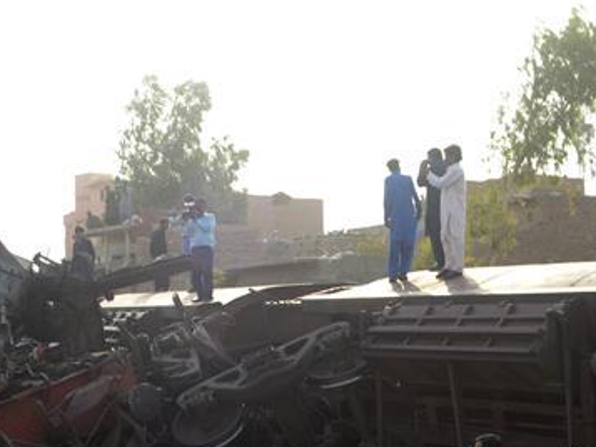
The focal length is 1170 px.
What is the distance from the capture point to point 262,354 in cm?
1275

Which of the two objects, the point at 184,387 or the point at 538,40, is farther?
the point at 538,40

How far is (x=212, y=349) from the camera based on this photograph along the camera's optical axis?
13.2 m

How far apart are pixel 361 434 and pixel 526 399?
2.09 metres

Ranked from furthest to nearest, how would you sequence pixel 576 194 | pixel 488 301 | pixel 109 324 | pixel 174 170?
pixel 174 170, pixel 576 194, pixel 109 324, pixel 488 301

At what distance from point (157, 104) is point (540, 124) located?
84.2 feet

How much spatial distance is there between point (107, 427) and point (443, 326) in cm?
384

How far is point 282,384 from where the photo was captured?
1228 centimetres

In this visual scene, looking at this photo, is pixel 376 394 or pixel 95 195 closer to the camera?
pixel 376 394

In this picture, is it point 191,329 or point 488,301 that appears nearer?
point 488,301

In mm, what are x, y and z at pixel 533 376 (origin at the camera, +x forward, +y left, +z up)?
(10802, -2144, -1403)

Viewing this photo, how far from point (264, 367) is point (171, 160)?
43658mm

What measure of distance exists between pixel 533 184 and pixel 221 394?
79.2ft

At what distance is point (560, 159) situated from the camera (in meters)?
35.0

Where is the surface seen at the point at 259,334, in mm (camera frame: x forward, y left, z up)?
(14384, 475, -1372)

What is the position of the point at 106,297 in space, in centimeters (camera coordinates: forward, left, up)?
(1485, 247, -95)

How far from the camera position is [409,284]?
13.5 metres

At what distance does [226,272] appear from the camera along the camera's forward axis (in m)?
29.5

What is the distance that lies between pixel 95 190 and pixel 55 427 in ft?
170

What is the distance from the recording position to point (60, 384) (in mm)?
12262

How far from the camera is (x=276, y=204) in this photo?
5627 cm

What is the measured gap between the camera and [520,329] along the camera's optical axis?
1060 centimetres

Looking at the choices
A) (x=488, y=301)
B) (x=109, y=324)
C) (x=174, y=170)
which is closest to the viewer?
(x=488, y=301)
